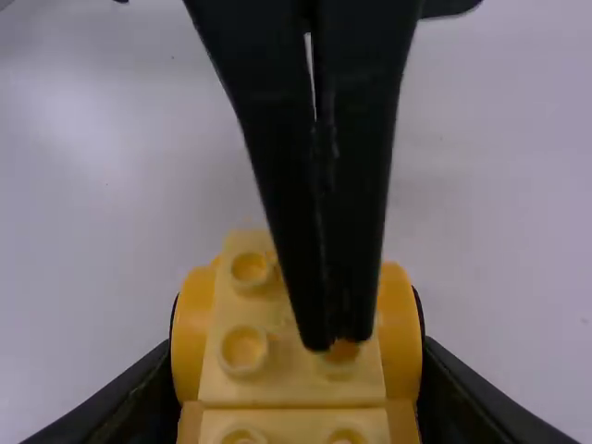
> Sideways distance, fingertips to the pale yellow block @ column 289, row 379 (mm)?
left 2
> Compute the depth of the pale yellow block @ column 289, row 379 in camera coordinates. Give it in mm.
59
